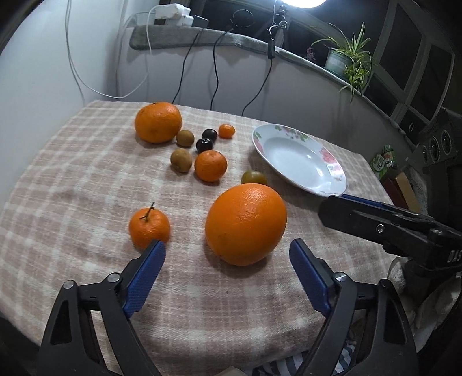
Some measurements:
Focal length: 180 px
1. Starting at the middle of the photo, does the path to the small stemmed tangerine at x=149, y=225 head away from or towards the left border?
towards
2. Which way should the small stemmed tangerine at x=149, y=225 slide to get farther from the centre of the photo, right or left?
left
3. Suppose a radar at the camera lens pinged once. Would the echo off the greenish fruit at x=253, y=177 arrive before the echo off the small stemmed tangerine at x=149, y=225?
no
